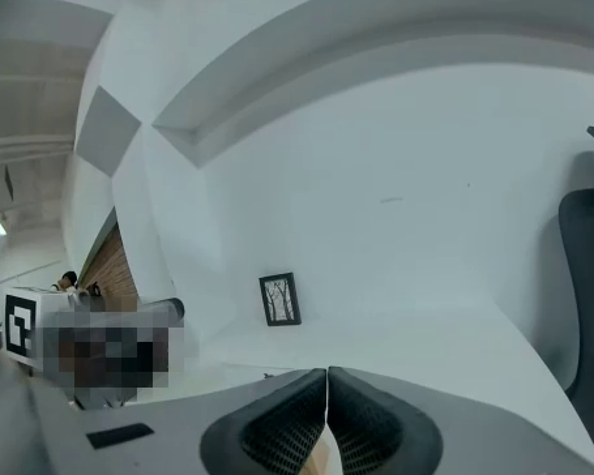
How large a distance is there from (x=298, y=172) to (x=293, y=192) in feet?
0.170

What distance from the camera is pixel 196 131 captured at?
0.679 m

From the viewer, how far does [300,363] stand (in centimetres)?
35.5

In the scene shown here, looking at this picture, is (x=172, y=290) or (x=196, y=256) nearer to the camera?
(x=172, y=290)

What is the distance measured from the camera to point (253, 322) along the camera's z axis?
24.30 inches

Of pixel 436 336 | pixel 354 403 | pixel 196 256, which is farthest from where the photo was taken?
pixel 196 256

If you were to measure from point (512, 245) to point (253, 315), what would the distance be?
29.85 inches

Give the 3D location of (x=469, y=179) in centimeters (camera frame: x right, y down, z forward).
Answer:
(35.2, -13.8, 32.2)

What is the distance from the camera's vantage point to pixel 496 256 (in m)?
0.300

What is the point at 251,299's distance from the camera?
0.639 metres

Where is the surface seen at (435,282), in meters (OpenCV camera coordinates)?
(0.313, 0.095, 0.373)

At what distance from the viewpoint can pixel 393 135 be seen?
390mm

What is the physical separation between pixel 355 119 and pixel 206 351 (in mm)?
716

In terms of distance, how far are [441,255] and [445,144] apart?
0.244m

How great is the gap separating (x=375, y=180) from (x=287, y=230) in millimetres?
257

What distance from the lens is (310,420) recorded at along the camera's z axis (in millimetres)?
73

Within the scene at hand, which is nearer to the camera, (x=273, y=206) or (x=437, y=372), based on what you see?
(x=437, y=372)

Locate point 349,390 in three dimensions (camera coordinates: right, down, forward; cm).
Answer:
(2.2, 6.8, 7.0)

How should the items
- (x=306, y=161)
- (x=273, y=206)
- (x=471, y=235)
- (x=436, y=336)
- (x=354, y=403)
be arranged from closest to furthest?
(x=354, y=403) → (x=436, y=336) → (x=471, y=235) → (x=306, y=161) → (x=273, y=206)

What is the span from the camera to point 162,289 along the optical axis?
0.554 meters

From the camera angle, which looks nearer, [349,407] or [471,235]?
[349,407]

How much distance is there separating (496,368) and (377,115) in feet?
1.780

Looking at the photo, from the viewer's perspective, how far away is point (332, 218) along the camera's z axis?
1.574ft
